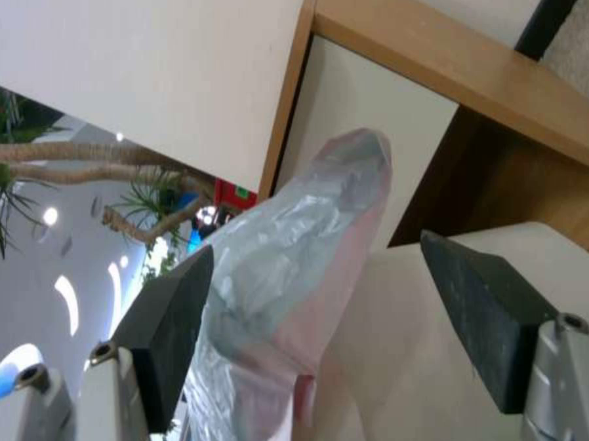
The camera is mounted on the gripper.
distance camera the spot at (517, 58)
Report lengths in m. Around 0.540m.
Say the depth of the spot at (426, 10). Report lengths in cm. Roughly 54.0cm.
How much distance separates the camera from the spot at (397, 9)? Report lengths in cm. The depth is 44.4cm.
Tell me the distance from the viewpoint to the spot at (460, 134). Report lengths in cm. Close to 63.5cm.
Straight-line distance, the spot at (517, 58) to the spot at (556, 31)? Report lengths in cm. Roughly 14.0cm.
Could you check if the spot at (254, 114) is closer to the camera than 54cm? No
